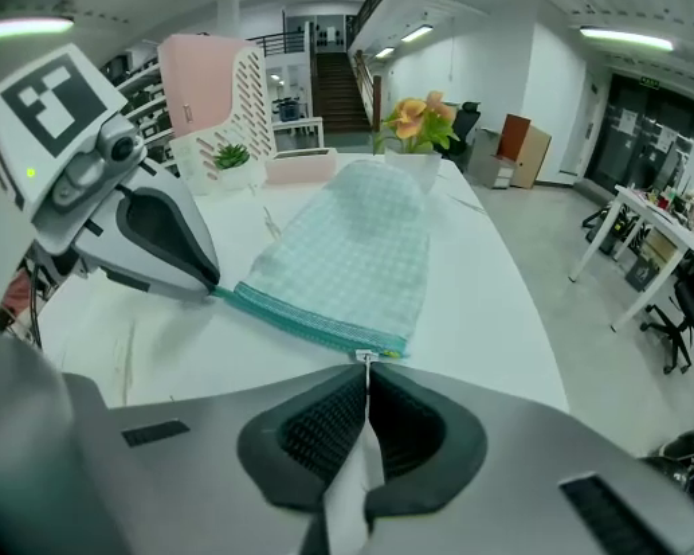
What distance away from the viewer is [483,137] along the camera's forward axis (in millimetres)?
2044

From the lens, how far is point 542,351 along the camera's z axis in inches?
4.09

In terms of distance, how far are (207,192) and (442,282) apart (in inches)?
18.10

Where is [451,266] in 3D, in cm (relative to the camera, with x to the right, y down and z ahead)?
(9.7, -0.9, 17.4)

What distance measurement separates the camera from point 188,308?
0.524 ft

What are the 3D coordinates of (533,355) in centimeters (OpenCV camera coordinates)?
(12.8, 5.8, 10.4)

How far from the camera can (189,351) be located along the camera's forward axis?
13.2cm

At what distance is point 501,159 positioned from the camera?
6.332 feet

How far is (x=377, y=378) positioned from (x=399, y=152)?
26.4 centimetres

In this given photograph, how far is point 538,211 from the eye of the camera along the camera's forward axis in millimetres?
1711

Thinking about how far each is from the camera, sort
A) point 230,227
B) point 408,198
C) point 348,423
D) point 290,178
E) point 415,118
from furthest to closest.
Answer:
1. point 290,178
2. point 230,227
3. point 415,118
4. point 408,198
5. point 348,423

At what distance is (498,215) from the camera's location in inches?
65.22

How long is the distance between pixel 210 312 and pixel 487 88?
155.18 inches

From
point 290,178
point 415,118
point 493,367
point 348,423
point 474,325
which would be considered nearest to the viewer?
point 348,423

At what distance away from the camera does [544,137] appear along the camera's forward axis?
159.9cm

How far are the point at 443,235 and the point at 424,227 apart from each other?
0.183 feet

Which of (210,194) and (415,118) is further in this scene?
(210,194)

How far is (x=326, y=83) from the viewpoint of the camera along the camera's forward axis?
3367 mm

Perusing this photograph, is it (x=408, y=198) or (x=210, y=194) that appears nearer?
(x=408, y=198)

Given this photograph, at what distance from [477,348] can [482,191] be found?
8.979ft

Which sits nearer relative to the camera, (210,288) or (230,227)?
(210,288)

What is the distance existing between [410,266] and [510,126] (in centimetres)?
329.0

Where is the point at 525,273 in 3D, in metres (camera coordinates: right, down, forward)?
(1.269, -0.009, 1.134)
